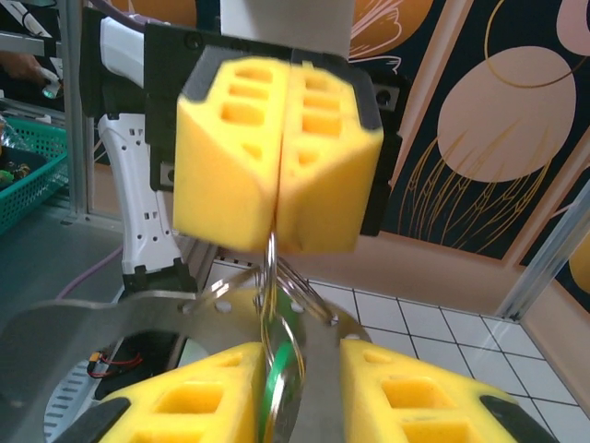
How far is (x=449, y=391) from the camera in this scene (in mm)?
65

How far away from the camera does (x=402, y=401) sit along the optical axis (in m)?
0.072

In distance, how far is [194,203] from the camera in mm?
84

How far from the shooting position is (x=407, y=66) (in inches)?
25.00

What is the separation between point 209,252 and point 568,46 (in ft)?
2.452

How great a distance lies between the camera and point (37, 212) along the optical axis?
2.356ft

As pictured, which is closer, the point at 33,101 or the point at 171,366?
the point at 171,366

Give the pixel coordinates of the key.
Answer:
(274, 392)

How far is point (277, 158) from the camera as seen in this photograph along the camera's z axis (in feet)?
0.247

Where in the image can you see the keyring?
(274, 278)

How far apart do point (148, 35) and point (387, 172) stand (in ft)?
0.329

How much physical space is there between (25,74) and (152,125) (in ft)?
4.379

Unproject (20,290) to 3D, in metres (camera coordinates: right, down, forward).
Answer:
(-0.421, 0.100, 0.554)

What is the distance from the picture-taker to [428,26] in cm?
60.3

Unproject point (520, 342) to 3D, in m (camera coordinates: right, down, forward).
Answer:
(0.477, 0.248, 0.763)

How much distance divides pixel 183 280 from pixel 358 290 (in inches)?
16.71

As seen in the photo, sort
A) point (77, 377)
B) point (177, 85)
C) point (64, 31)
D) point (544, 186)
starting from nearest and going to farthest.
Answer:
point (177, 85) → point (77, 377) → point (64, 31) → point (544, 186)

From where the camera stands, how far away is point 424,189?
0.751 metres
